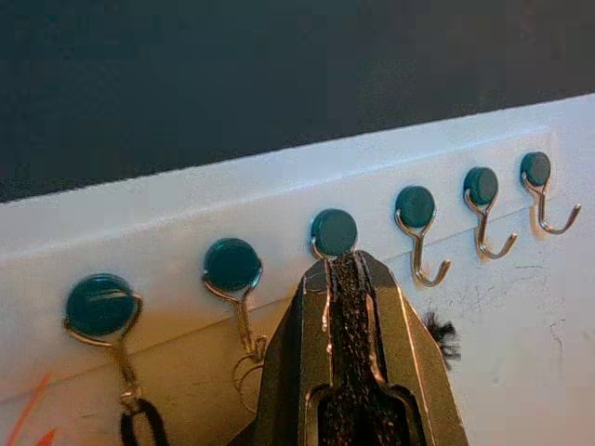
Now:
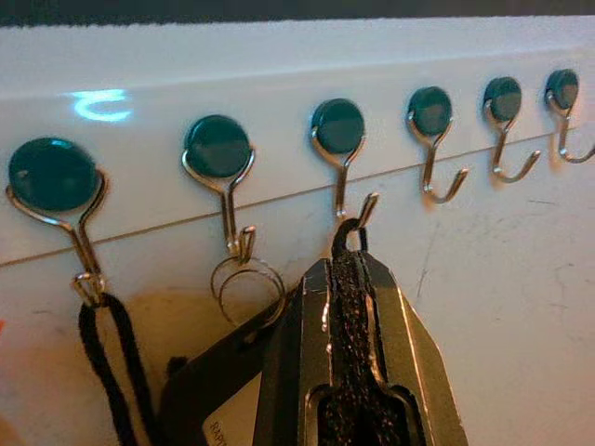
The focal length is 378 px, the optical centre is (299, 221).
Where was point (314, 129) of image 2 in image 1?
[314, 237]
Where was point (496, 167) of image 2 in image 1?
[481, 245]
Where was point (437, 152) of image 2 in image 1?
[424, 240]
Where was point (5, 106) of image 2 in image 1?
[62, 253]
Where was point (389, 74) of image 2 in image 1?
[375, 180]
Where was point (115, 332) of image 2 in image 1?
[149, 430]
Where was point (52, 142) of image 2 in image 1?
[99, 278]
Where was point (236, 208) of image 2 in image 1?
[249, 312]
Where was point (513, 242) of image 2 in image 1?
[504, 308]
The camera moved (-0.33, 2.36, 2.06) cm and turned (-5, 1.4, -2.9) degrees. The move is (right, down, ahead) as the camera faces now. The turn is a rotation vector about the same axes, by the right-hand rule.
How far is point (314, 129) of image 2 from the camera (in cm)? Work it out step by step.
In image 1: (314, 237)
Lens distortion: small
With the camera's turn undone = (314, 237) rotated by (5, -1.4, 2.9) degrees = (305, 205)
Shift in y = 205 - 129 = 76 px
Pixels from centre = 205 - 221 = -16 px
Depth = (focal length * move down - pixels from centre * move ahead) / shift = (378 * 2.36 - (-16) * 2.06) / 76 = (892.08 - (-32.96)) / 76 = 925.04 / 76 = 12.2 cm
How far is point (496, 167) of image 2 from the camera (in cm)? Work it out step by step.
In image 1: (481, 245)
Lens distortion: small
With the camera's turn undone = (481, 245) rotated by (5, -1.4, 2.9) degrees = (469, 221)
Shift in y = 221 - 167 = 54 px
Pixels from centre = 221 - 221 = 0 px
Depth = (focal length * move down - pixels from centre * move ahead) / shift = (378 * 2.36 - 0 * 2.06) / 54 = (892.08 - 0) / 54 = 892.08 / 54 = 16.5 cm
